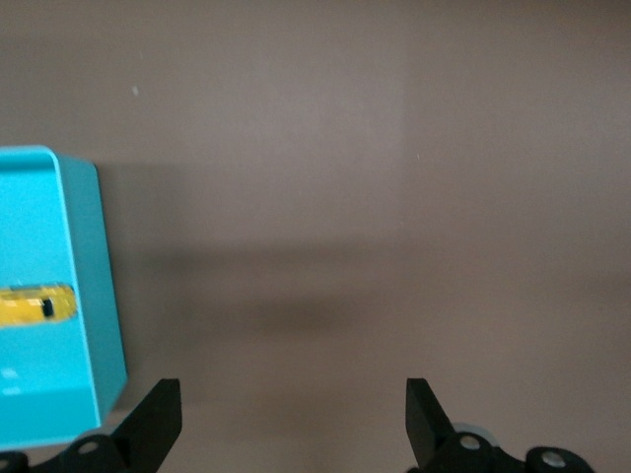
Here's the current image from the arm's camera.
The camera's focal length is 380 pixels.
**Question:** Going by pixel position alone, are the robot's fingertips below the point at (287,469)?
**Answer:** No.

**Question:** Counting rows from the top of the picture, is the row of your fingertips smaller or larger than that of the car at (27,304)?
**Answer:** The row number is larger for the fingertips.

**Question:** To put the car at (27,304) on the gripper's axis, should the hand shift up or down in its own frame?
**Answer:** Move the gripper down.

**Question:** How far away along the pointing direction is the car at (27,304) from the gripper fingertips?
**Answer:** I'd say 0.28 m.

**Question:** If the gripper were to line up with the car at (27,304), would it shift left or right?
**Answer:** Easy: left.

